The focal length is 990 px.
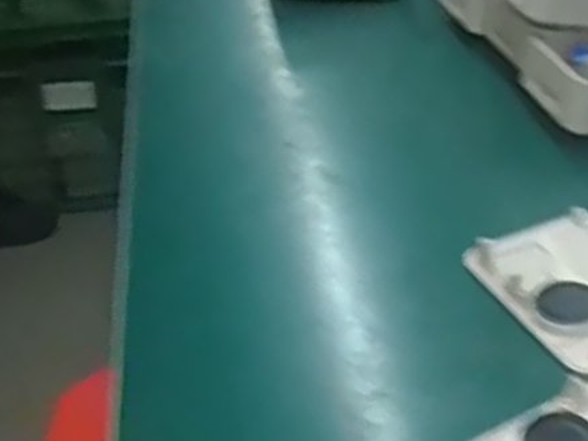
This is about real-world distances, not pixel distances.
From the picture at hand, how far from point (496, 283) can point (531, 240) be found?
0.168 ft

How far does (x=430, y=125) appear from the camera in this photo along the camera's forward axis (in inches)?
39.67

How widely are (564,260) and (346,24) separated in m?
0.467

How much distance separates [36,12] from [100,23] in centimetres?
11.7

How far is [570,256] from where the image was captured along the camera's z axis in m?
0.580

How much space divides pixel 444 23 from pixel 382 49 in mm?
69

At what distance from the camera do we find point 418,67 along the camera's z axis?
0.968 metres

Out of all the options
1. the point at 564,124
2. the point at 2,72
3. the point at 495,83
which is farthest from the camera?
the point at 2,72

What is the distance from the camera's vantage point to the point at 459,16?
85.2 cm

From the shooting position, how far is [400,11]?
96.0 centimetres

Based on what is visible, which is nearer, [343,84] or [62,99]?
[343,84]

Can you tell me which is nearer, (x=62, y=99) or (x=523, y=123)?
(x=523, y=123)

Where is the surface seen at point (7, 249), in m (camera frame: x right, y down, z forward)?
(-0.583, 0.060, 2.118)

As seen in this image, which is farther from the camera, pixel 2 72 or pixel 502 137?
pixel 2 72

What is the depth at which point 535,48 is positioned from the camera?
27.74 inches

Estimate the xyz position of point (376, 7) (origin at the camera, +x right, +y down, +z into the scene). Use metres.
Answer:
(0.081, -0.210, 0.964)

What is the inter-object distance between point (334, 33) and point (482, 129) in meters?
0.176

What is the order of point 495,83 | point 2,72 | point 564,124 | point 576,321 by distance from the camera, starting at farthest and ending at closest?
point 2,72 > point 495,83 > point 564,124 > point 576,321

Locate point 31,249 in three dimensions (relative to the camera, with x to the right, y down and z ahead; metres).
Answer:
(-0.543, 0.061, 2.147)

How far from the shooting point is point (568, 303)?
535mm

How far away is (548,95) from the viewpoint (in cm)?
70.3

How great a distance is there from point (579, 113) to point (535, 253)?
14.2cm

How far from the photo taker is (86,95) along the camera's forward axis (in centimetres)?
197.2
